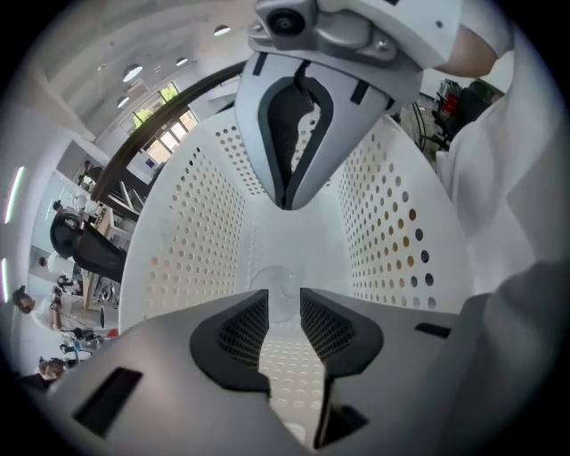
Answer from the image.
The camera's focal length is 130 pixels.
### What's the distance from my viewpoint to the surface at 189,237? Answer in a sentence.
The camera is separated from the surface at 189,237 by 167 mm.

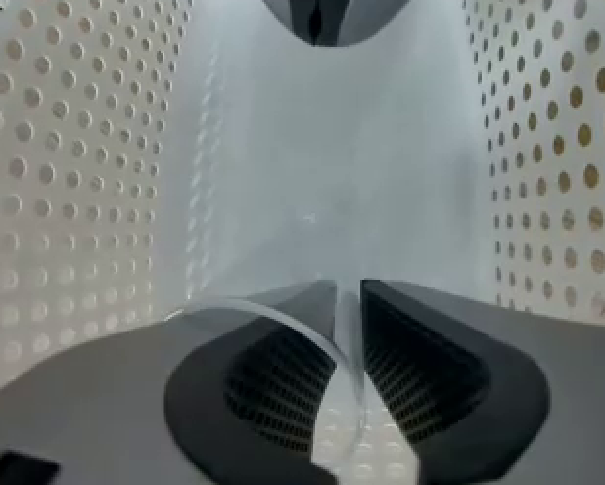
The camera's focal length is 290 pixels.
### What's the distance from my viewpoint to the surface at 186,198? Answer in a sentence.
The camera is separated from the surface at 186,198 by 225 mm.

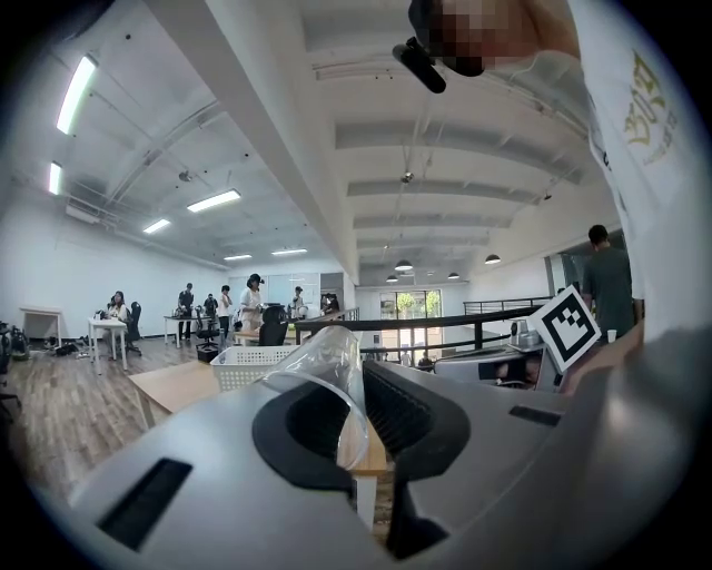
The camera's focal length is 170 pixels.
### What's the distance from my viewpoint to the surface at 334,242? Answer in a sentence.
The camera is separated from the surface at 334,242 by 2598 mm.

